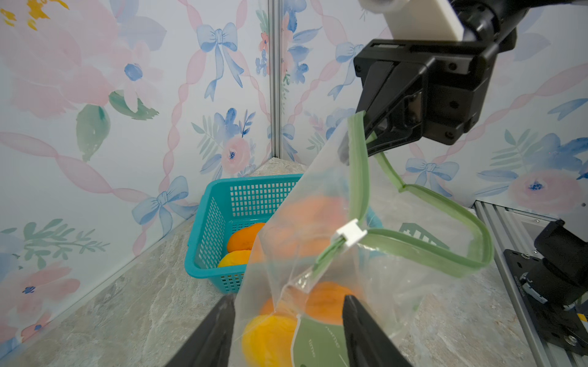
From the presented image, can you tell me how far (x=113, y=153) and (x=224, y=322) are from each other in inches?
17.72

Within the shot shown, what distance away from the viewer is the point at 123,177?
1.358 feet

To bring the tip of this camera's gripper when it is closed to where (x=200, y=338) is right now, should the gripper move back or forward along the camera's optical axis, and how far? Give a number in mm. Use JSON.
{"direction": "back", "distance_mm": 26}

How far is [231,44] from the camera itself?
1.886 feet

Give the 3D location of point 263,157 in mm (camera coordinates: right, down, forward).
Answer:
(-110, -117, 867)

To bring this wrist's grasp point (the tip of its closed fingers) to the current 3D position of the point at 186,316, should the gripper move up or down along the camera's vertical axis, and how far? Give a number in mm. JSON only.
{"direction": "down", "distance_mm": 159}

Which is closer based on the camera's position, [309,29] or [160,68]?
[160,68]

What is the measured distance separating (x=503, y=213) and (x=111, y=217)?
1.016 meters

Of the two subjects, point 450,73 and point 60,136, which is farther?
point 60,136

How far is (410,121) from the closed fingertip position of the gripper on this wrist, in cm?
17.3

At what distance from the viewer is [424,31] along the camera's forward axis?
0.501 feet

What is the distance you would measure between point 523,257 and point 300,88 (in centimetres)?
75.2

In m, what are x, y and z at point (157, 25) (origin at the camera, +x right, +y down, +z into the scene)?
(-0.260, -0.298, 0.404)

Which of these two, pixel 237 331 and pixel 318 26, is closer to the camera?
pixel 237 331

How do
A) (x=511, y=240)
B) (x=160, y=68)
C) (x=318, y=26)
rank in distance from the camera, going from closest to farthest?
1. (x=160, y=68)
2. (x=511, y=240)
3. (x=318, y=26)

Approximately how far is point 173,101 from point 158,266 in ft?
1.119

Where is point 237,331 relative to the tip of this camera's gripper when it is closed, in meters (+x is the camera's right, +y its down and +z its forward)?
(-0.080, 0.156, 0.217)

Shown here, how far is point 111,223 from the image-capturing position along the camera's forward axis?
1.353 feet

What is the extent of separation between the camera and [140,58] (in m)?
0.391

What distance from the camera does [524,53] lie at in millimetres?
483

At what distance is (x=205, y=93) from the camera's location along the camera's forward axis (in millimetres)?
538

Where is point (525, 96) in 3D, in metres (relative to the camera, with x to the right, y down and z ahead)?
(0.588, -0.213, 0.511)

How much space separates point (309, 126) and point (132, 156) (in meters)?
0.582

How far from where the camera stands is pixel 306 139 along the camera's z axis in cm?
84.0

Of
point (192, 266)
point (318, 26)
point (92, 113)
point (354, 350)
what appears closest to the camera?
point (354, 350)

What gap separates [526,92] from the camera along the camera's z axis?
1.665 ft

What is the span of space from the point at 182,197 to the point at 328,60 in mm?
603
